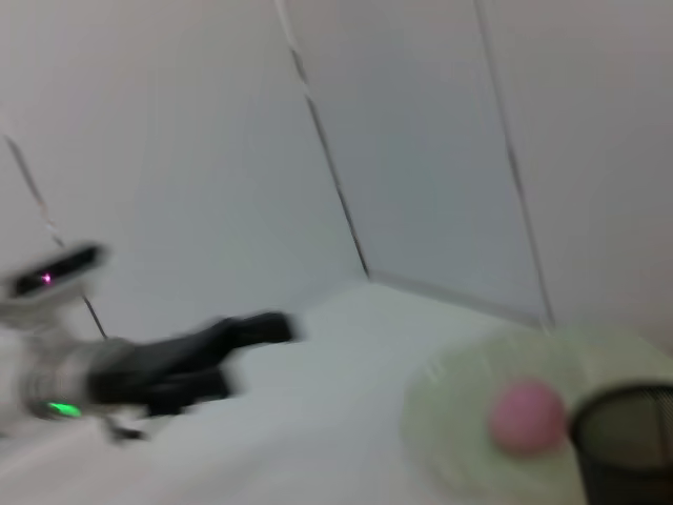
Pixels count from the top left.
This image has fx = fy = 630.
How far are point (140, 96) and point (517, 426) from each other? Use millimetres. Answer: 637
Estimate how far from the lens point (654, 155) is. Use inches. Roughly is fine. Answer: 20
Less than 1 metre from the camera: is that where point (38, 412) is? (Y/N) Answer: Y.
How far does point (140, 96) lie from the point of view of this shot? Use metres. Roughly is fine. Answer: 0.85
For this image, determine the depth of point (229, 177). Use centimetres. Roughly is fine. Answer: 93
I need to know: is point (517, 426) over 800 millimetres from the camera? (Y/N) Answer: N.
